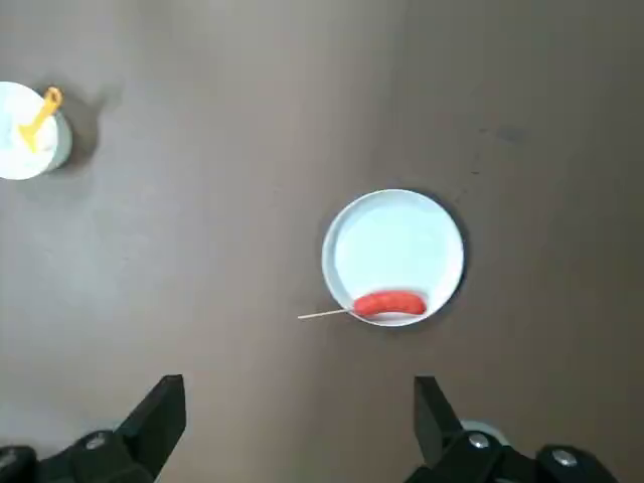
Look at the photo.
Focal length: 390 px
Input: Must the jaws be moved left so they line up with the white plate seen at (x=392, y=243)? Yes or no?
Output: No.
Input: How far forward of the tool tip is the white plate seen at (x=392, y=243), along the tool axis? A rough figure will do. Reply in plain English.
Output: The white plate seen at (x=392, y=243) lies ahead of the gripper tips, along the gripper axis, by 0.37 metres.
